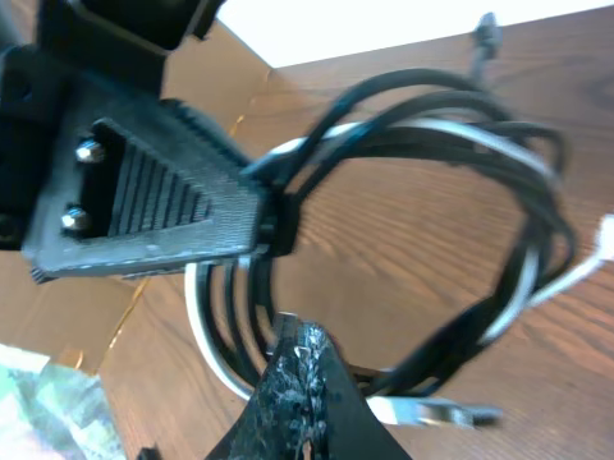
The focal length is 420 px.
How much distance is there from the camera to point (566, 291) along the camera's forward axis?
13.37 inches

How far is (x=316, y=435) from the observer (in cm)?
6.1

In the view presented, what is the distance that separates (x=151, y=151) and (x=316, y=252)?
18.32 inches

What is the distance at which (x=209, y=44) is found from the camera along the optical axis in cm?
88.9

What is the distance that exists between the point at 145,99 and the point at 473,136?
0.095 m

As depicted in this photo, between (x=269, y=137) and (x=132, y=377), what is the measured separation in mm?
535

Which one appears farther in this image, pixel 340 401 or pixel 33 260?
pixel 33 260

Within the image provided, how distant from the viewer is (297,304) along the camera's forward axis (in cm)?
55.1

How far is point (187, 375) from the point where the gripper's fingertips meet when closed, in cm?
62.4

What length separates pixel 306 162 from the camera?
108 millimetres

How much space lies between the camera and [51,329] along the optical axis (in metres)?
0.846

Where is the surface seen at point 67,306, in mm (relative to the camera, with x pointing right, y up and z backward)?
(-504, -160, -853)

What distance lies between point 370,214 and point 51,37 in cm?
43.6

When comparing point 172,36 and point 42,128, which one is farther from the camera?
point 172,36

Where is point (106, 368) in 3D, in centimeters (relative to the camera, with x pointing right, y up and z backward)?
(-42.9, -29.7, -87.3)

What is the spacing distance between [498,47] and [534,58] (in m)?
0.054

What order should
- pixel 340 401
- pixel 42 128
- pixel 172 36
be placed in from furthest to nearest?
pixel 172 36 > pixel 42 128 > pixel 340 401

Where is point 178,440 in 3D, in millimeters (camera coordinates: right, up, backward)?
(-188, -307, -599)

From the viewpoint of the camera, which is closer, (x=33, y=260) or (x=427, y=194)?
(x=33, y=260)

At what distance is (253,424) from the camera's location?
0.205 ft

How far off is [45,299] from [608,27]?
991mm

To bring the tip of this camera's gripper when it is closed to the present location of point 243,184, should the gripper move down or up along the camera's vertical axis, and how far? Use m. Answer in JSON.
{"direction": "up", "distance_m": 0.046}

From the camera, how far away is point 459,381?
36.4 cm

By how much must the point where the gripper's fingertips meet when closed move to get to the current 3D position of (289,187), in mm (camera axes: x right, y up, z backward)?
(-2, 46, -17)

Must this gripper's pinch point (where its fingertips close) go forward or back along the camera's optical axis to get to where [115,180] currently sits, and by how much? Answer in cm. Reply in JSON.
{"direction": "forward", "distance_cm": 3.0}

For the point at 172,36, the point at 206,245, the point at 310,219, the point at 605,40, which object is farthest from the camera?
the point at 310,219

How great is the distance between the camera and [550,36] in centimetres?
46.3
